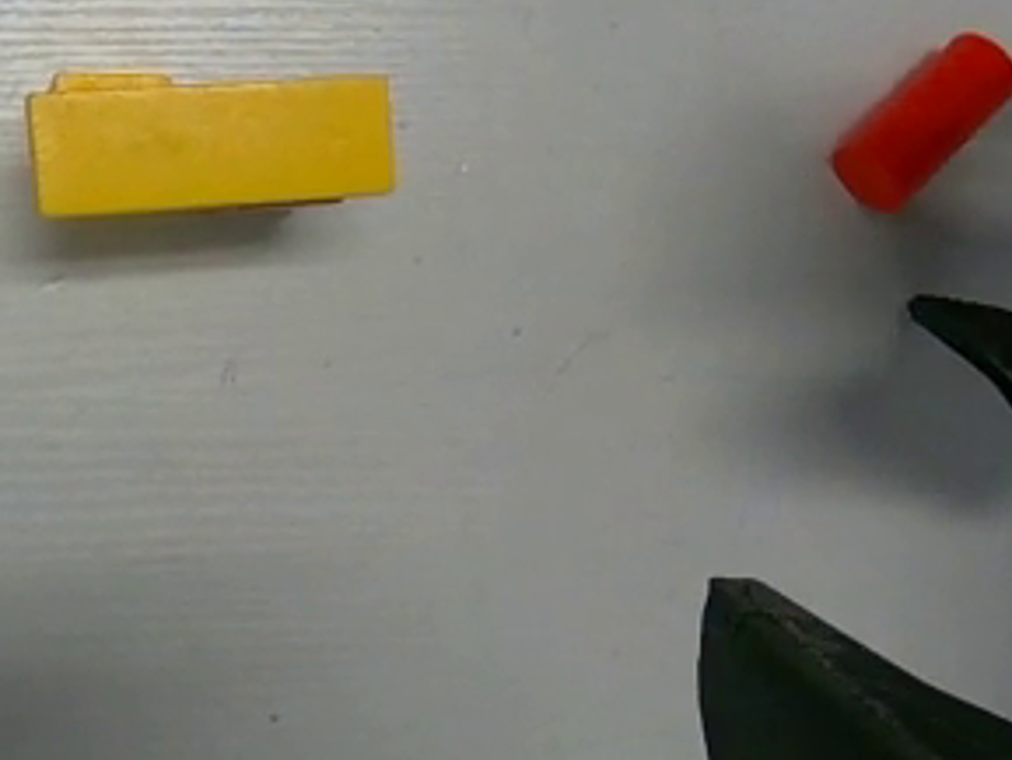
Lengthwise, the red cylinder at (954, 96) comes in at around 6 centimeters.
In camera coordinates, the yellow block at (120, 141) has a depth of 28 centimeters.
End to end, the yellow block at (120, 141) spans about 8 centimeters.
Judging by eye, the red cylinder at (954, 96) is 38 centimeters from the camera.
